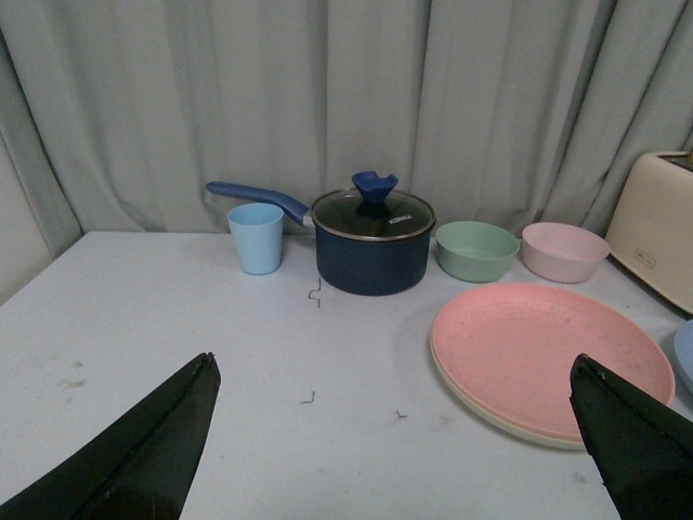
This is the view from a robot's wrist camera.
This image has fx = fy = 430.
Prompt: Estimate the left/right move needed to align the gripper with the pink plate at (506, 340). Write numbers in words.
Response: seventeen centimetres right

Prompt: How much more must the gripper move forward for its fingers to be level with the pink plate? Write numbers in words.
Response: thirty centimetres

